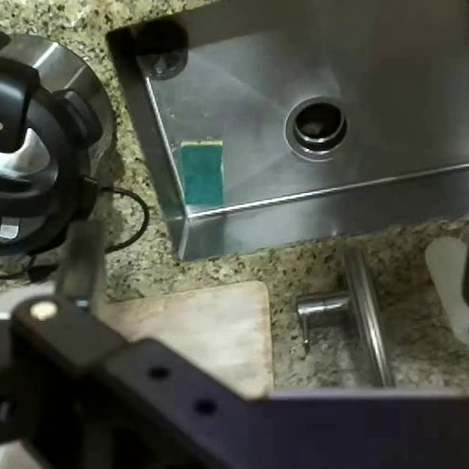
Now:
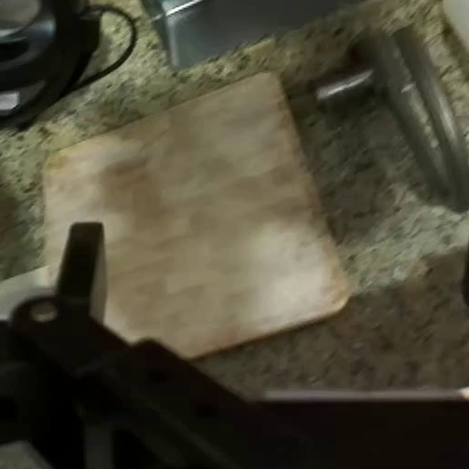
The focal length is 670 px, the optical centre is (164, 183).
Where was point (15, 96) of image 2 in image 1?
[16, 228]
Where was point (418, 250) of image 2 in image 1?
out of view
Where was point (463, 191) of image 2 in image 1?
hidden
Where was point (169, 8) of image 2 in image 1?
[190, 212]
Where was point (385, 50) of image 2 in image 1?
[364, 283]
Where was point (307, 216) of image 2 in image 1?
hidden
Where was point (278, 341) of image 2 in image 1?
out of view
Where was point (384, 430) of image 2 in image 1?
on the gripper
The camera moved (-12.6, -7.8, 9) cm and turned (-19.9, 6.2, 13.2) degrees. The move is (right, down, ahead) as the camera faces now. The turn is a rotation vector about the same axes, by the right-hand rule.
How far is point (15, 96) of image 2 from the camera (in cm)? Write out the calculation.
Same point in image 1: (16, 228)
Lens distortion: small
Without the rotation = (16, 228) rotated by (19.9, -6.2, -13.2) degrees = (-80, 34)
Shift in x = -80 - 15 = -95 px
Pixels from centre = -80 - 164 = -244 px
Depth = (focal length * move right - pixels from centre * move ahead) / shift = (670 * (-12.6) - (-244) * 9) / (-95) = (-8442 - (-2196)) / (-95) = -6246 / (-95) = 65.7 cm
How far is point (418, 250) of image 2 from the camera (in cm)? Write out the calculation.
Same point in image 1: out of view, so can't triangulate
Depth by eye: about 80.3 cm
